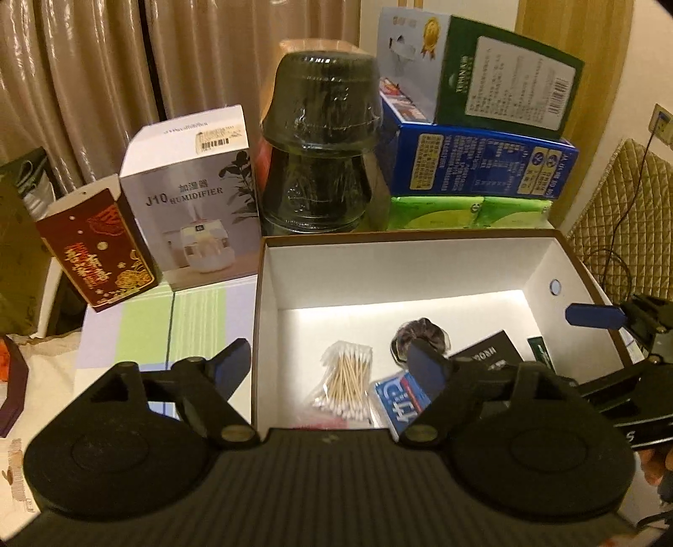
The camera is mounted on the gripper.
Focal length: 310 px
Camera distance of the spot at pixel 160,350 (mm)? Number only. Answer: 317
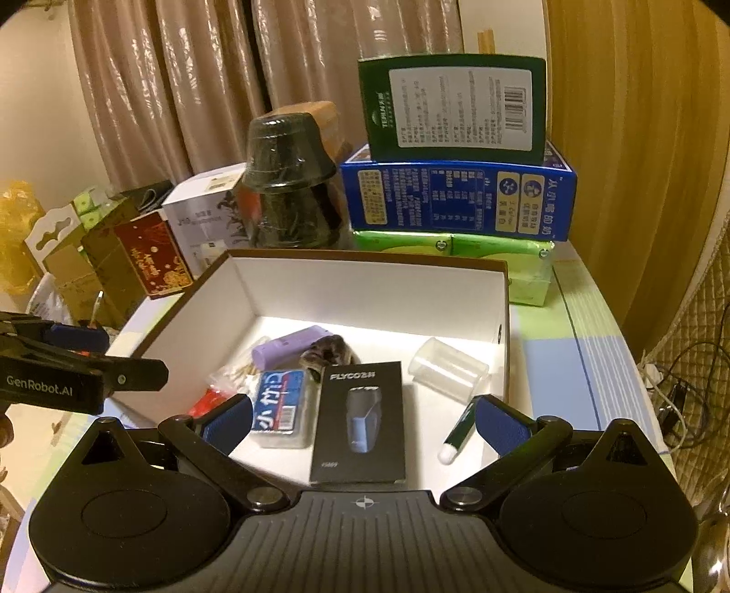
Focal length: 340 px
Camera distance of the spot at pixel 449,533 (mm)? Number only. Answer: 47
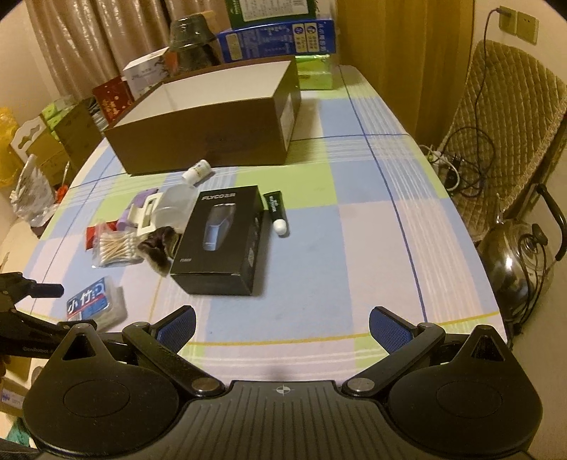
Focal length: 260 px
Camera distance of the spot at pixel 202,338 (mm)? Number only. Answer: 248
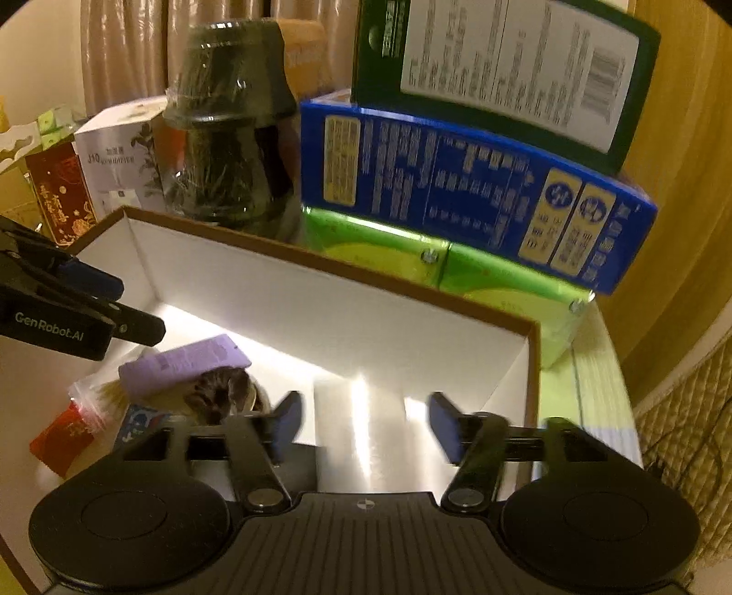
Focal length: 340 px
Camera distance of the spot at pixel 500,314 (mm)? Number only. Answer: 181
